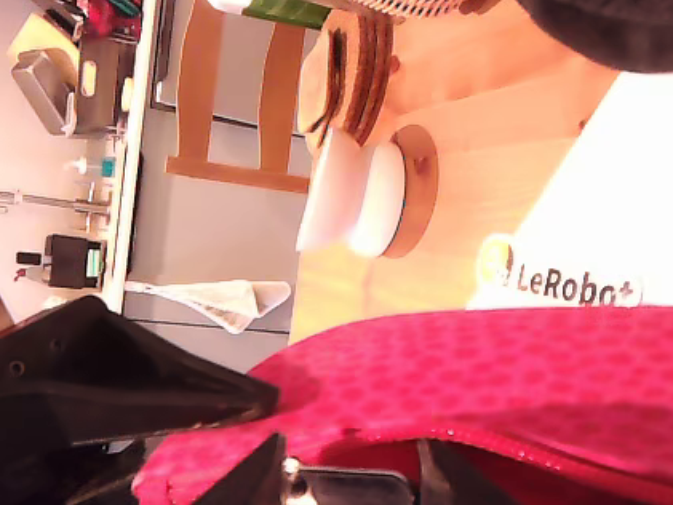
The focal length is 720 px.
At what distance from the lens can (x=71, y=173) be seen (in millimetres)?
2275

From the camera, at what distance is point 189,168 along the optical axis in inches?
45.18

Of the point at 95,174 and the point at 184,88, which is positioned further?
the point at 95,174

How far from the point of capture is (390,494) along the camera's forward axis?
0.418ft

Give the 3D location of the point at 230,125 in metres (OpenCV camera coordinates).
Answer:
(-0.293, -0.352, 2.045)

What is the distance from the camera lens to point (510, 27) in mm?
592

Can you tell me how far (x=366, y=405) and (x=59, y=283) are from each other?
225.4cm

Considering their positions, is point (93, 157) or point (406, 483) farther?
point (93, 157)

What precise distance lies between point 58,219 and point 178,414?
89.41 inches

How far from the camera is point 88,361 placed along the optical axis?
214 millimetres

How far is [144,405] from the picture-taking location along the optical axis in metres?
0.179

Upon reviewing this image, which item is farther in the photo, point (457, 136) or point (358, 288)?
point (358, 288)

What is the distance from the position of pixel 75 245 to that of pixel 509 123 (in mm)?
1934

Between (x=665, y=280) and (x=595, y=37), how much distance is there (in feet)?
0.514

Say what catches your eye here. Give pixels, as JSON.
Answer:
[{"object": "zipper", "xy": [617, 477]}]

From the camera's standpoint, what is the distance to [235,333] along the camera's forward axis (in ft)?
6.872

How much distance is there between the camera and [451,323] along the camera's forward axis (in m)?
0.194

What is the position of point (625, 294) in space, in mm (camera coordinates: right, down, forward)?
(170, 25, 425)
